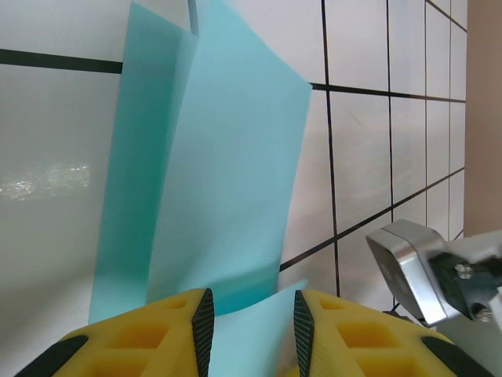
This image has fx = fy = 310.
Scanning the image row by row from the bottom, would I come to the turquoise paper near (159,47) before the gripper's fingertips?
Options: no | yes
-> no
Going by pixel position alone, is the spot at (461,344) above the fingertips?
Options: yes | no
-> no
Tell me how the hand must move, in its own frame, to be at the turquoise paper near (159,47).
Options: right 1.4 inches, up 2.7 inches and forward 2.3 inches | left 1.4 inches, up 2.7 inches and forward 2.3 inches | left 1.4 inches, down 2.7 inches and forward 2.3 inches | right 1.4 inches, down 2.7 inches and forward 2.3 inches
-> left 1.4 inches, up 2.7 inches and forward 2.3 inches
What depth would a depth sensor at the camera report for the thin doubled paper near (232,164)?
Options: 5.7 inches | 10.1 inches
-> 5.7 inches
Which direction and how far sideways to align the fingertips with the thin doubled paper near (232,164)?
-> Left 0.4 inches
